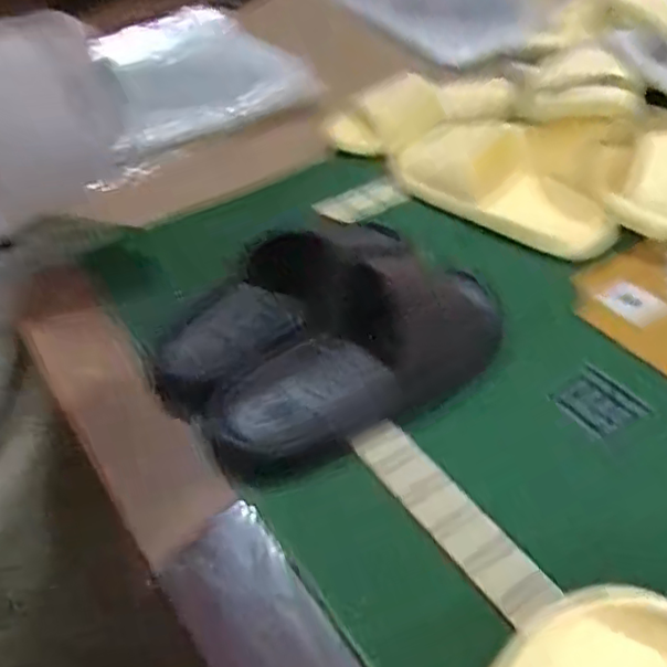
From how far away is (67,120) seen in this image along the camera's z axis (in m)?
0.74

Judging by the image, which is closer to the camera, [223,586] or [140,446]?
[223,586]

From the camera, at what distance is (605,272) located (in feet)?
2.17

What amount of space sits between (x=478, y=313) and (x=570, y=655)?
0.917ft

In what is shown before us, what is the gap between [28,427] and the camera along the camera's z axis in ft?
2.03

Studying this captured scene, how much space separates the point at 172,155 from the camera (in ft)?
3.01

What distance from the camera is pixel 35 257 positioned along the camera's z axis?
0.84m

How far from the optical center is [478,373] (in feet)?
1.83

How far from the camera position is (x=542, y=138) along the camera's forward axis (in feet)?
2.40

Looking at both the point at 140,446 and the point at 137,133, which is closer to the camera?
the point at 140,446

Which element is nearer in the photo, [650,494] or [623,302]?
[650,494]

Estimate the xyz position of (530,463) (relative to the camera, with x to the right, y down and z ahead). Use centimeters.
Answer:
(15.2, 10.0, 53.6)

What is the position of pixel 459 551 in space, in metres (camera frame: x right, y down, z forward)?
(0.082, 0.142, 0.451)

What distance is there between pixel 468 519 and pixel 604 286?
0.976 ft

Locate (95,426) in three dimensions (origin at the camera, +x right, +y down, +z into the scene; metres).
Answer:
(-0.201, 0.079, 0.589)

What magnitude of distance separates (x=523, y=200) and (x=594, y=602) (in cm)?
46.3

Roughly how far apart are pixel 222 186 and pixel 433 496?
0.61m

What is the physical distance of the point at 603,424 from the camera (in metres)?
0.54

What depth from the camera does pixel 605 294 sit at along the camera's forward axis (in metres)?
0.65

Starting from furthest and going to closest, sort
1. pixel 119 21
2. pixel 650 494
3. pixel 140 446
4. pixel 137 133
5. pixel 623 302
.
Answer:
1. pixel 119 21
2. pixel 137 133
3. pixel 623 302
4. pixel 140 446
5. pixel 650 494

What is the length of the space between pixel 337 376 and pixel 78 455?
0.24 meters

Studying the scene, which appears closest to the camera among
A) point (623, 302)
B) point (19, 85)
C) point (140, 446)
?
point (140, 446)

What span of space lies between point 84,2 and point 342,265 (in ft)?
2.40
